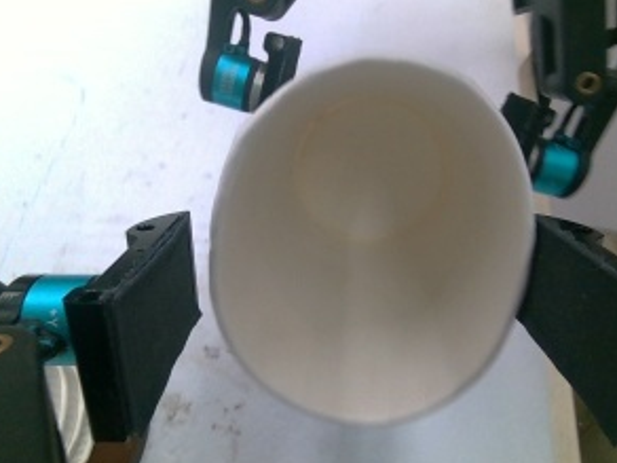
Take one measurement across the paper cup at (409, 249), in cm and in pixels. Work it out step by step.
Physical span ≈ 6.4 cm
Edges: (217, 201), (524, 278)
Span in the image = √((524 - 217)² + (278 - 201)²) = 317 px
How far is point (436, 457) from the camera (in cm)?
20.2
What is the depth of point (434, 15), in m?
0.343
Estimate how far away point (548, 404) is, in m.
0.209
